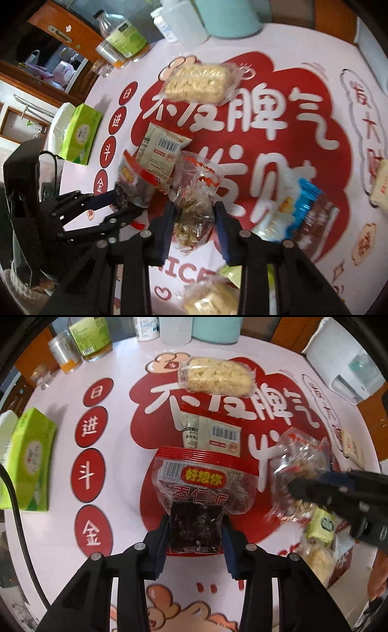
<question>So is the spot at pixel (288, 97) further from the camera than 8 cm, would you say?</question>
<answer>yes</answer>
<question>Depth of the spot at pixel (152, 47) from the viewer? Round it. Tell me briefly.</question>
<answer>30 cm or so.</answer>
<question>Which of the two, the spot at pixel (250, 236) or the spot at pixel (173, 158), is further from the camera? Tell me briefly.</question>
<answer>the spot at pixel (173, 158)</answer>
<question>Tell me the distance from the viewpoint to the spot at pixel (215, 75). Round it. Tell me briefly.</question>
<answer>About 16 cm.</answer>
